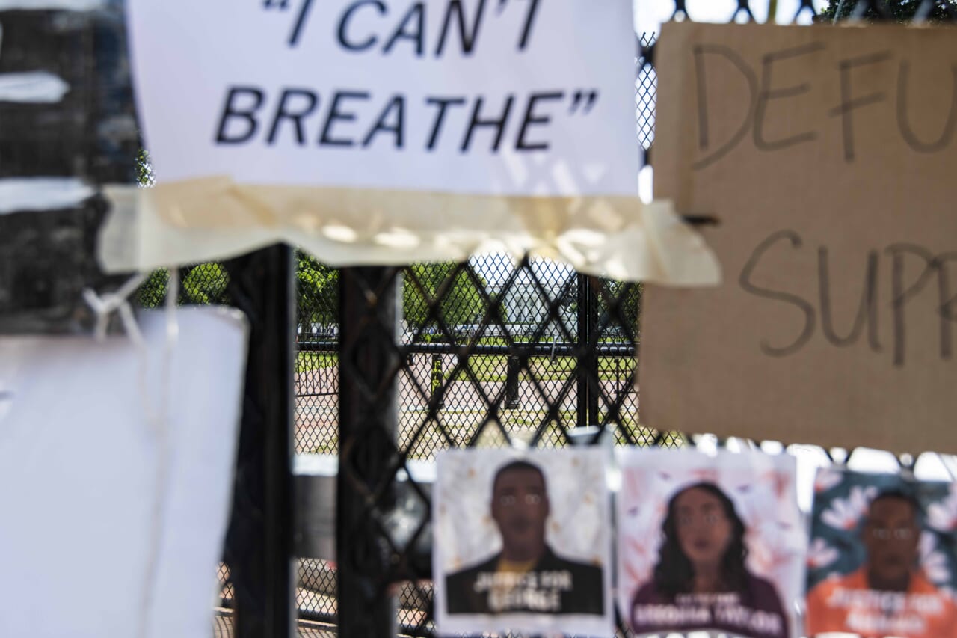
distance camera to the black fence post at (x=365, y=451) (cm):
118
distance camera to the printed portrait at (x=522, y=541) (cm):
112
distance camera to pixel (x=1, y=13) (cm):
108
distance camera to the masking tape strip at (x=401, y=230) (cm):
109
distance camera to pixel (x=171, y=390) (cm):
112
